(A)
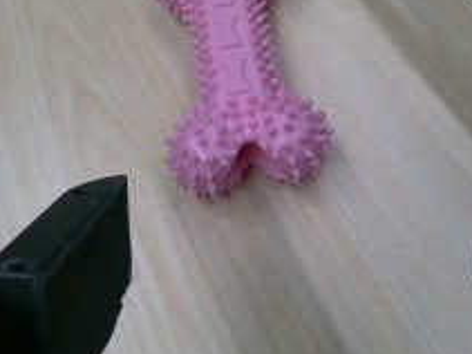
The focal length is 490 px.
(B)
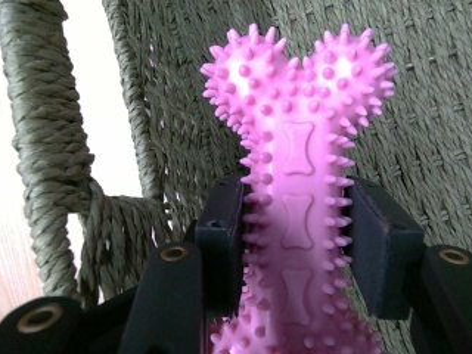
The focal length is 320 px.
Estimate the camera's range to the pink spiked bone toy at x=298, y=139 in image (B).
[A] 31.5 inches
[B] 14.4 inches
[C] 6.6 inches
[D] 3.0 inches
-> D
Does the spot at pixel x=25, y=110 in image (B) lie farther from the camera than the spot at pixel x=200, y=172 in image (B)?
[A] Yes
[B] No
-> B
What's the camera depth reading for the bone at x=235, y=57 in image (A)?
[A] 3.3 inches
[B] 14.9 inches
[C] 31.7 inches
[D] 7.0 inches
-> D
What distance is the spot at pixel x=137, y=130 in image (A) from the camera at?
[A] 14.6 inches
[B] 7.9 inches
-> B
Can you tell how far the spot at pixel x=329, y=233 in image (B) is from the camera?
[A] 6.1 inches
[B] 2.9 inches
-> B
